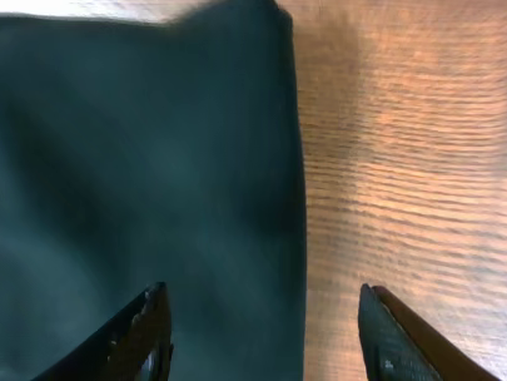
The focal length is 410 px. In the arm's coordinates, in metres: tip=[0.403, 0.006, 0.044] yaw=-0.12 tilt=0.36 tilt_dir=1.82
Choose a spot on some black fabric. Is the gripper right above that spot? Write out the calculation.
Black fabric: pixel (90, 161)
Where the gripper would land: (294, 236)
Gap right in the picture ≈ -0.080 m
Gap up in the picture ≈ 0.025 m
Picture right, in the arm's axes = (cos(yaw), sin(yaw)) = (cos(-0.12), sin(-0.12)) = (0.993, -0.120)
Picture up, in the arm's axes = (-sin(yaw), cos(yaw)) = (0.120, 0.993)
Move = gap right × picture right + gap up × picture up = -0.080 × (0.993, -0.120) + 0.025 × (0.120, 0.993) = (-0.076, 0.034) m
New position = tip + move = (0.403, 0.006) + (-0.076, 0.034) = (0.327, 0.040) m
Distance to move = √((-0.076)² + 0.034²) = 0.083 m
Lined up (within 0.02 m)? 0.083 ≥ 0.02, so no
